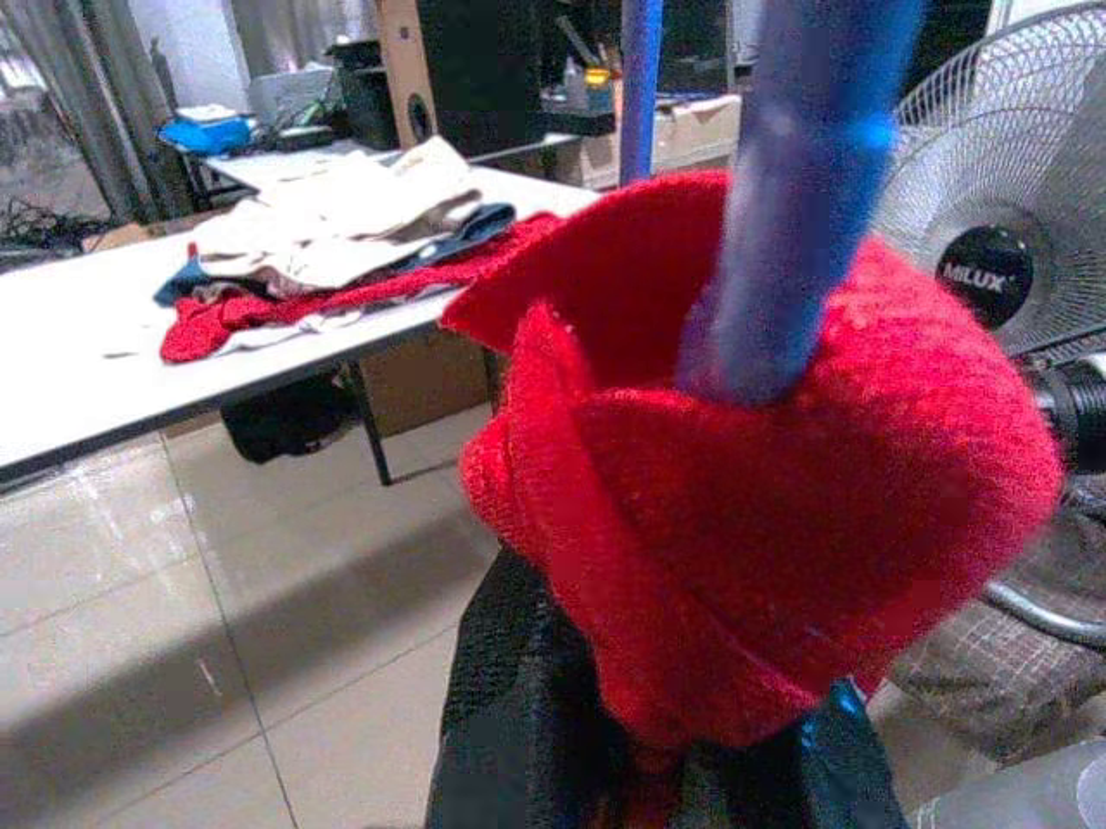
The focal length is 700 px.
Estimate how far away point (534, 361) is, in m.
0.060
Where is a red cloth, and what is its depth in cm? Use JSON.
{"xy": [743, 556], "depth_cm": 5.3}
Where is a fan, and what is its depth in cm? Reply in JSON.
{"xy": [992, 202], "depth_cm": 62.1}
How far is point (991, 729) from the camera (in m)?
0.703
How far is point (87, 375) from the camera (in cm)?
72.1
